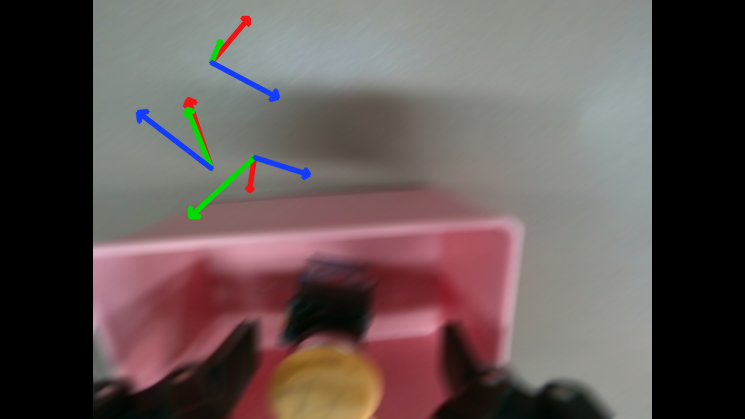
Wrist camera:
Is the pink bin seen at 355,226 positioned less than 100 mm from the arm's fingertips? yes
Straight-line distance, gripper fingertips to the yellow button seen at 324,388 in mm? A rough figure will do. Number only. 52
